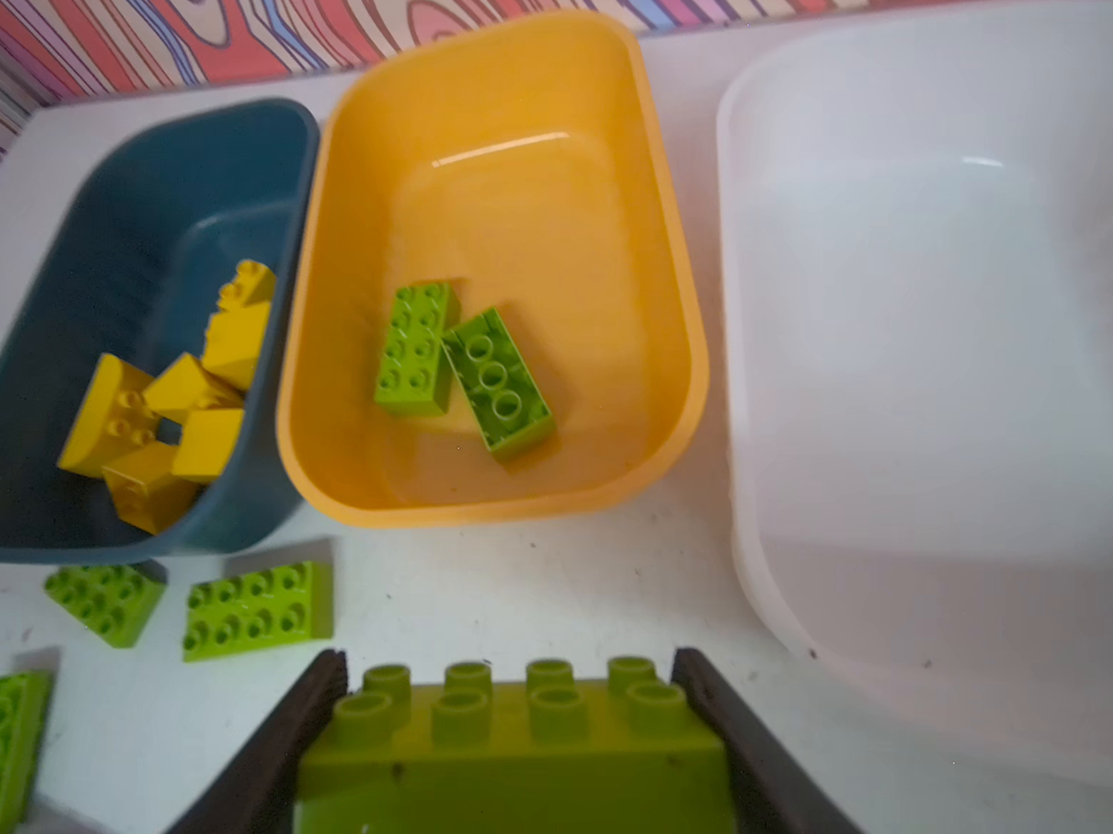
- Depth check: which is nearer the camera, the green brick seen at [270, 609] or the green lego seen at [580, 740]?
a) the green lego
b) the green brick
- a
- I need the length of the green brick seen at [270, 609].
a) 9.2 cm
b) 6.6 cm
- b
